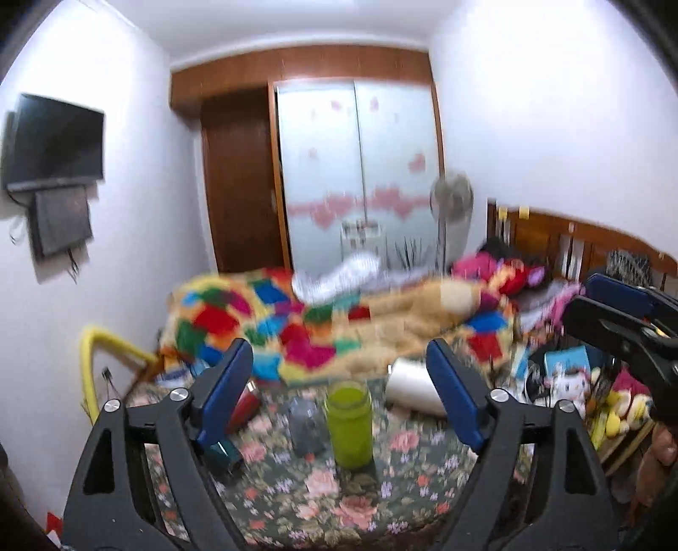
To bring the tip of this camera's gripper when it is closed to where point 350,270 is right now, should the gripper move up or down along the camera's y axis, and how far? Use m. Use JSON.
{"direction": "up", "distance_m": 0.049}

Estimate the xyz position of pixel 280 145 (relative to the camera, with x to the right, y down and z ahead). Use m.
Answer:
(-0.506, -1.101, 2.022)

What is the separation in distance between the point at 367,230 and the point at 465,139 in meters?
1.143

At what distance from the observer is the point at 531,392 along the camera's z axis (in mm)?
511

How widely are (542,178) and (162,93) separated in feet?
9.686

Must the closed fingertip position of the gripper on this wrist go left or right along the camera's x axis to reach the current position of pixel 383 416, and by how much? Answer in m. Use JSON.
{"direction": "right", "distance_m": 0.084}

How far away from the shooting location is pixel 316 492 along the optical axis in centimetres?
29.7

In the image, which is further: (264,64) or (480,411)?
(264,64)

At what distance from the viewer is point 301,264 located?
235.2 cm

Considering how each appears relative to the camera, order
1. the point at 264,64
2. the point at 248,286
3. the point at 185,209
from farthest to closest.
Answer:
the point at 185,209
the point at 264,64
the point at 248,286

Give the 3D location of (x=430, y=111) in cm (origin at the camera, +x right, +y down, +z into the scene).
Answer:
(86.8, -153.5, 202.6)

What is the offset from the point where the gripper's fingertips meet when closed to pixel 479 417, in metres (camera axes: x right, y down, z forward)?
(0.049, 0.015, -0.060)

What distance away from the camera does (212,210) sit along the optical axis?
8.729 feet

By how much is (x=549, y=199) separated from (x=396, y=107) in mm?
1592

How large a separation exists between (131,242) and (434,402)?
1877 millimetres

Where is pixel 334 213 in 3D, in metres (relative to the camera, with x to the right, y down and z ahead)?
(-0.039, -0.522, 2.256)

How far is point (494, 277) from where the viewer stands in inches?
43.44

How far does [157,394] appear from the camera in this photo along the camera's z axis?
57.5 cm

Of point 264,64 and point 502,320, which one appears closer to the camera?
point 502,320

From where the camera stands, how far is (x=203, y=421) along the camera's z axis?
0.069 meters

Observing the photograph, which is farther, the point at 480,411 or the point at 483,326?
the point at 483,326

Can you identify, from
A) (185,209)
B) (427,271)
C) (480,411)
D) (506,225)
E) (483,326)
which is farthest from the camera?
(185,209)

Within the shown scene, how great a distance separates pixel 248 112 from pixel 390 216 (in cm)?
194.5

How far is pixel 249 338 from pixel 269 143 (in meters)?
2.352

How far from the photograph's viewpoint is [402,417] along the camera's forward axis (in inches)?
16.89

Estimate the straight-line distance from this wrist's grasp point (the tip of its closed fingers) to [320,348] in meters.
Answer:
0.709

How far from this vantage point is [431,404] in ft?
1.309
